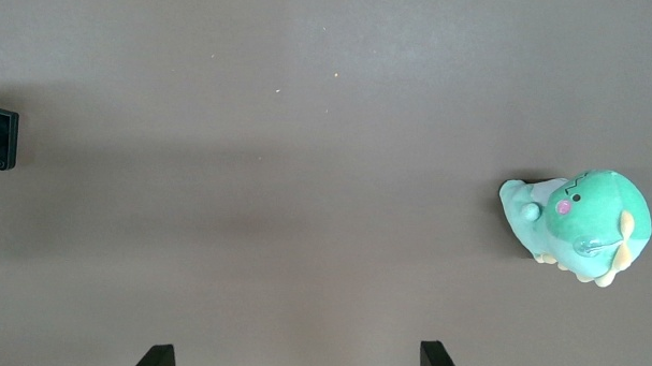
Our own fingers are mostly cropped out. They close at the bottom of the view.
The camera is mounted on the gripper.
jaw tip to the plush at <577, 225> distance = 16.2in
